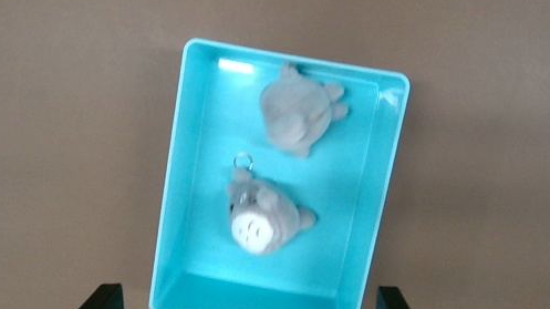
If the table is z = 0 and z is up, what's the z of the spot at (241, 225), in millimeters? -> 66
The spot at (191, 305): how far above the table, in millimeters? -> 76
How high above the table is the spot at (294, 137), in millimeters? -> 78
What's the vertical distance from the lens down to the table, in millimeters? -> 562
